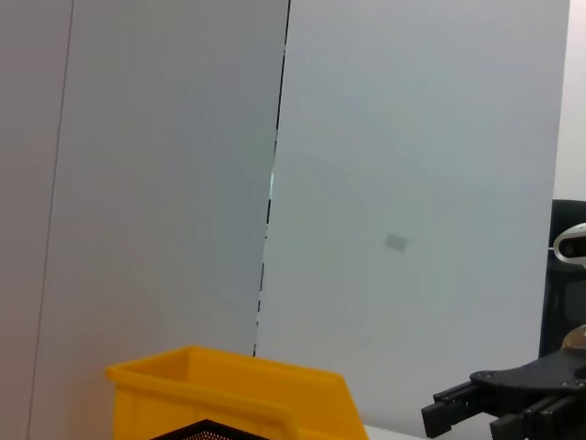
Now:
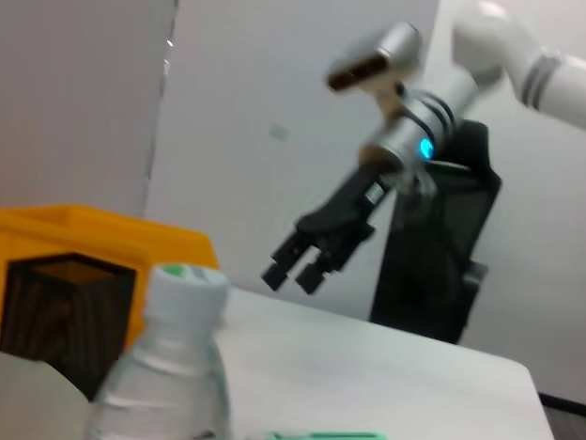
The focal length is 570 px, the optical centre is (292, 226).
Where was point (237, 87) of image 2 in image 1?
[348, 200]
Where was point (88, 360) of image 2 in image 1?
out of view
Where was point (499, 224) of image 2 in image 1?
out of view
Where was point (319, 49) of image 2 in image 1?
[435, 152]
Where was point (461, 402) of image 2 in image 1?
out of view
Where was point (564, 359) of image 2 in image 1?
out of view
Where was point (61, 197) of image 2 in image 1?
[178, 337]
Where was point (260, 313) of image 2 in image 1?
out of view
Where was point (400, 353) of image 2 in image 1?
out of view
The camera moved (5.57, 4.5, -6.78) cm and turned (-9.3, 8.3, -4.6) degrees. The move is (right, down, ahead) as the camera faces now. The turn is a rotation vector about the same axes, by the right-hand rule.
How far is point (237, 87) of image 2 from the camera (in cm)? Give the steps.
Same point in image 1: (348, 200)
Lens distortion: small
Corrected for the turn = (348, 200) rotated by (9.3, -8.3, 4.6) degrees = (271, 107)
Parallax in x = 271 − 237 = 34 px
Pixels from centre = 271 − 292 = -21 px
Depth = (focal length × move right − pixels from centre × move ahead) ÷ parallax = (570 × 5.57 − (-21) × (-6.78)) ÷ 34 = (3174.9 − 142.38) ÷ 34 = 3032.52 ÷ 34 = 89.2 cm
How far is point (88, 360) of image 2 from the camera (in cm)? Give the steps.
Same point in image 1: out of view, so can't triangulate
Estimated depth ≈ 45.1 cm
